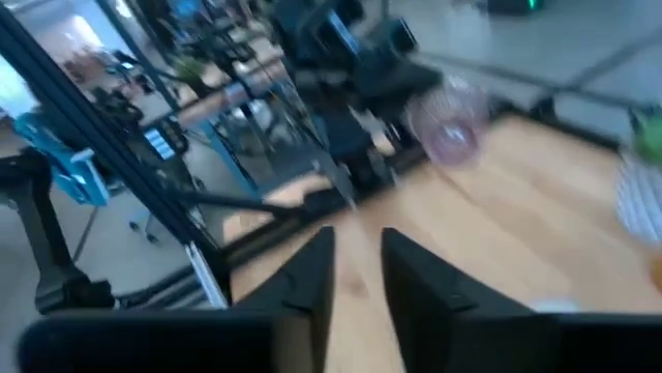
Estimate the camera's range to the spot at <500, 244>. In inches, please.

The camera is 20.6 inches from the spot at <500, 244>.

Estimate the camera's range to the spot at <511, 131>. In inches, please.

The camera is 27.8 inches from the spot at <511, 131>.

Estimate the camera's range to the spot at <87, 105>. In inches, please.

The camera is 19.2 inches from the spot at <87, 105>.

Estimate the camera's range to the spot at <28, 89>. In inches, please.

The camera is 17.9 inches from the spot at <28, 89>.

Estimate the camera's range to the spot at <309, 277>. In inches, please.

The camera is 2.8 inches from the spot at <309, 277>.

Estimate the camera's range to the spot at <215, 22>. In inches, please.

The camera is 91.8 inches from the spot at <215, 22>.

